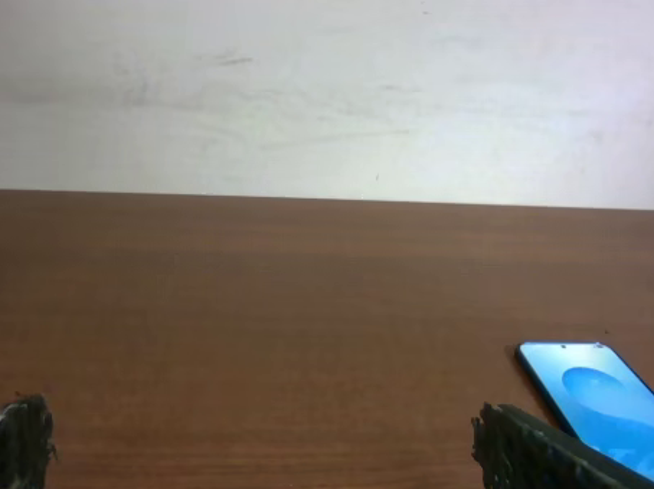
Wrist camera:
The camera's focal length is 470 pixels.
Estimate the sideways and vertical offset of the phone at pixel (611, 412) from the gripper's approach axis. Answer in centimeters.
23.0 to the right / 15.7 down
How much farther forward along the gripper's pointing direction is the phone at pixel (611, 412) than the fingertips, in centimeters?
16.5
